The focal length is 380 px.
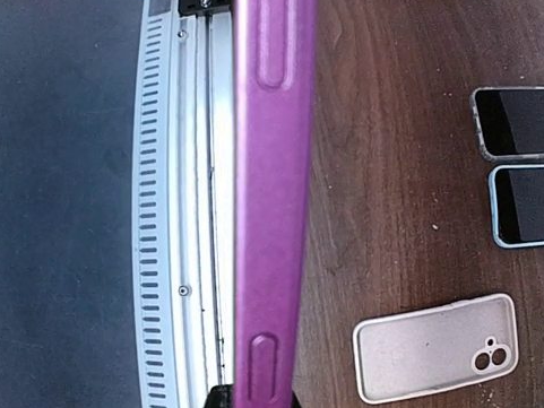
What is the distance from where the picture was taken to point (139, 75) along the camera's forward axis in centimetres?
39.2

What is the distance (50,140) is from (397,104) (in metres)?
0.385

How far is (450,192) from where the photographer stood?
1.073 ft

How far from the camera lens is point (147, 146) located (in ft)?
1.227

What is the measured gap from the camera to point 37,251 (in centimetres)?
37.2

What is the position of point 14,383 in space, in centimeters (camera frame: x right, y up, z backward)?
(-30.2, -21.5, -34.8)

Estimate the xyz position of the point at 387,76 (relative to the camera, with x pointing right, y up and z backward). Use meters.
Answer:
(0.115, 0.126, -0.355)

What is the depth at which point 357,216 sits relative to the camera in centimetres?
33.5

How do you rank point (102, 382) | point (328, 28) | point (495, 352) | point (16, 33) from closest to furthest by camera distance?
point (495, 352) < point (102, 382) < point (328, 28) < point (16, 33)

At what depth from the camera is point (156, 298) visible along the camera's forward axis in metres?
0.344

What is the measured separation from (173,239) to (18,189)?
0.220 m

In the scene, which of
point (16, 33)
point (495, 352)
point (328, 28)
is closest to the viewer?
point (495, 352)

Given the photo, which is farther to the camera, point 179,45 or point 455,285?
point 179,45

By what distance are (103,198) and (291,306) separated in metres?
0.363

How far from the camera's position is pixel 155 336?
1.107 ft

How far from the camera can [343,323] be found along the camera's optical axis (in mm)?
320

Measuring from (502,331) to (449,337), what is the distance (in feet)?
0.179

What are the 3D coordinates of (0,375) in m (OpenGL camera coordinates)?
(-0.327, -0.212, -0.352)

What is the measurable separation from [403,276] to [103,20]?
0.453m

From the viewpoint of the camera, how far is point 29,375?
34.7 centimetres

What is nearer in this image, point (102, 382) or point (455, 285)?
point (455, 285)

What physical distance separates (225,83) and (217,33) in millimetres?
66
